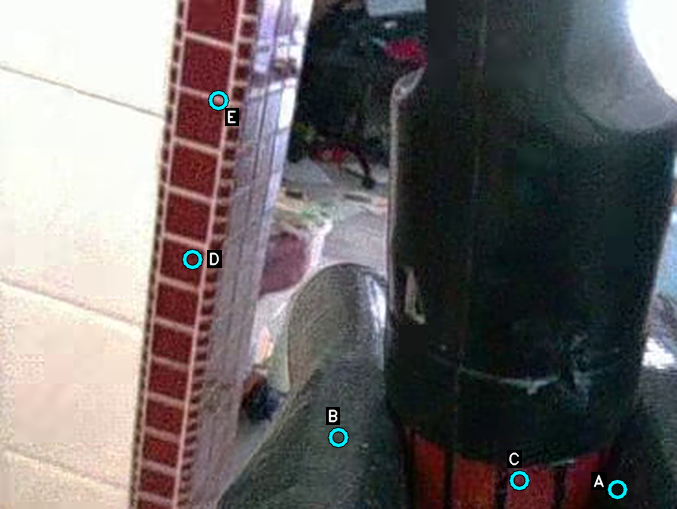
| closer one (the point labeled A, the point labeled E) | point labeled A |
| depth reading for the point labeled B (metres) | 0.066 |
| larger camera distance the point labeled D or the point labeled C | point labeled D |
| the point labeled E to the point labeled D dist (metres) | 0.163 |
